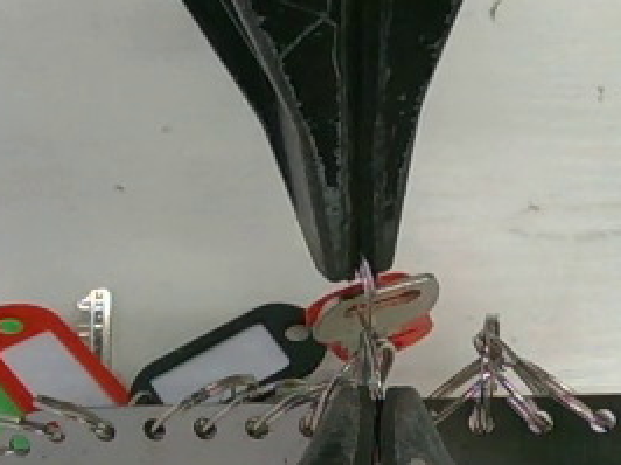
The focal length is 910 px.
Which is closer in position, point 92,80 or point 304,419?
point 304,419

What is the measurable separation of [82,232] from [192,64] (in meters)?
0.06

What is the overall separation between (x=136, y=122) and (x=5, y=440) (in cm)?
10.8

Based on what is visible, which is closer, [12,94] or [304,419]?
[304,419]

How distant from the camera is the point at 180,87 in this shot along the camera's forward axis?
0.845 ft

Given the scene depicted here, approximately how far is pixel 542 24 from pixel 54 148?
0.453 feet

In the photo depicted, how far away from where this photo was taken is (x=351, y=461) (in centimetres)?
10.7

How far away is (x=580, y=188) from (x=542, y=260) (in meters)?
0.02

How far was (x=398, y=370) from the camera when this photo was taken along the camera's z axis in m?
0.21

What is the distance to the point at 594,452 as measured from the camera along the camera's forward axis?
13.8cm

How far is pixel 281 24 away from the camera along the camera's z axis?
0.11 meters

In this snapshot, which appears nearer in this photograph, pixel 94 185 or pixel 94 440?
pixel 94 440

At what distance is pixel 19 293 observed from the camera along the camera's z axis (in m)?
0.23

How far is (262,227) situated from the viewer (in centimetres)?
23.5

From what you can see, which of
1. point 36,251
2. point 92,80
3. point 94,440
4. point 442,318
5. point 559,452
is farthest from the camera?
point 92,80

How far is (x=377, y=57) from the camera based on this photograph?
0.387 ft

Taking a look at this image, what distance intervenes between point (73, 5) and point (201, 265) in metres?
0.09

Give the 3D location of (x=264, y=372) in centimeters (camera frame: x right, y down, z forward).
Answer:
(-1.0, 3.3, 21.4)

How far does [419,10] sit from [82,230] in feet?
0.49

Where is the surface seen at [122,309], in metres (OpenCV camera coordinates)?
(-0.046, 0.019, 0.230)

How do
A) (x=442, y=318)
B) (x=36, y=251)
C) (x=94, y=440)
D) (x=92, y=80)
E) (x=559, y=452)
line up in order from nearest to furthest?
1. (x=559, y=452)
2. (x=94, y=440)
3. (x=442, y=318)
4. (x=36, y=251)
5. (x=92, y=80)

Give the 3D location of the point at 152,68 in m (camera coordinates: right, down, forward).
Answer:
(-0.043, -0.045, 0.261)

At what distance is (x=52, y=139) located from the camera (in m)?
0.26
